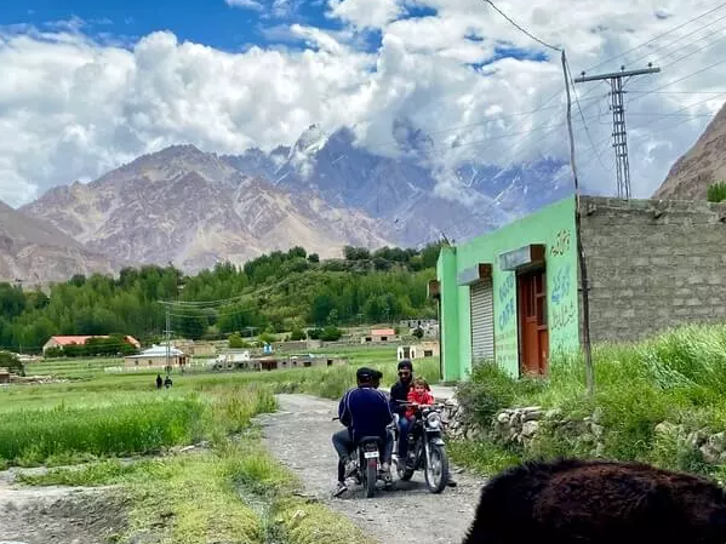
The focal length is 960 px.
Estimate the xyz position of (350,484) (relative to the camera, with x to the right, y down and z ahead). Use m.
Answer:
(-0.18, 3.18, 14.23)

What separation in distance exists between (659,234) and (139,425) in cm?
1293

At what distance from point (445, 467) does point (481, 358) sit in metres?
13.4

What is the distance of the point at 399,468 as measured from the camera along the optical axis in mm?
13793

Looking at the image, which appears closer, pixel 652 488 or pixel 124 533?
pixel 652 488

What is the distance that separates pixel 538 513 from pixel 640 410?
646 centimetres

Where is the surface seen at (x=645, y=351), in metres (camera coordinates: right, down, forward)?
(4.18, 1.18, 13.85)

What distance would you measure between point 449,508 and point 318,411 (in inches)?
764

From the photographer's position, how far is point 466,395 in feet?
58.0

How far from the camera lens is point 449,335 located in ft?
98.5

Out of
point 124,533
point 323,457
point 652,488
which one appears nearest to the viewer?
point 652,488

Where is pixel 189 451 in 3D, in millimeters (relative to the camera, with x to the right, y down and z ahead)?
(-3856, 4016, 21488)

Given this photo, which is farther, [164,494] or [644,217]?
[644,217]

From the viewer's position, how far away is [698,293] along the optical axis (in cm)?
1898

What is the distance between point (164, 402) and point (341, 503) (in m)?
16.5

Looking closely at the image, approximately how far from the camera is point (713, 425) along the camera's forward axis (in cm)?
971

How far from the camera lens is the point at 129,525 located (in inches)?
484

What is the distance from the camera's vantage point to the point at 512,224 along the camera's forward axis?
23.4 meters

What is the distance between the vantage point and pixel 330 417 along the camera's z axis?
28.4 metres

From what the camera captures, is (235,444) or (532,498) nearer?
(532,498)

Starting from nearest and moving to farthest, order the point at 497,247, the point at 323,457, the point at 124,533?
the point at 124,533, the point at 323,457, the point at 497,247

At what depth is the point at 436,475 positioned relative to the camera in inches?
522

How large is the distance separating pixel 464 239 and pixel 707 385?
1707cm
